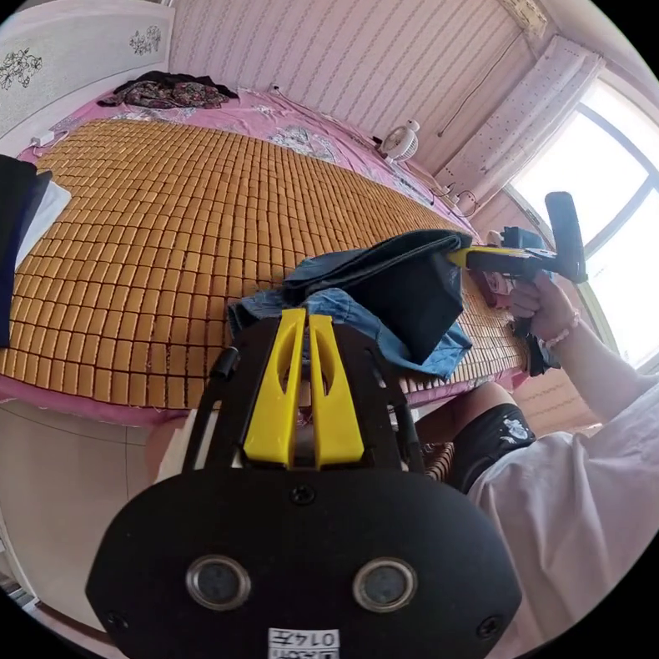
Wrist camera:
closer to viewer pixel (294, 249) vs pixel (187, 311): Pixel (187, 311).
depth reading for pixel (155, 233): 13.1 inches.
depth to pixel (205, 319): 12.7 inches.
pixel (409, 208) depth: 38.8 inches.
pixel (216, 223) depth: 16.2 inches.
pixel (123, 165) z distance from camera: 13.7 inches.
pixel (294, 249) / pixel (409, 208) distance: 31.2 inches.
